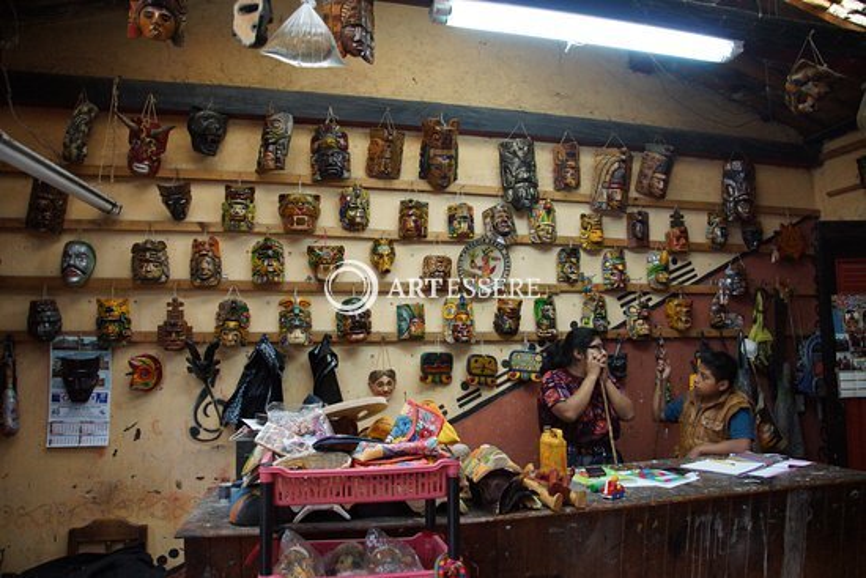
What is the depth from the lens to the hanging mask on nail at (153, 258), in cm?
359.4
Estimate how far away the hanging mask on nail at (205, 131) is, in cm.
369.5
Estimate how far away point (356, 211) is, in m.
3.914
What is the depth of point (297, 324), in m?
3.748
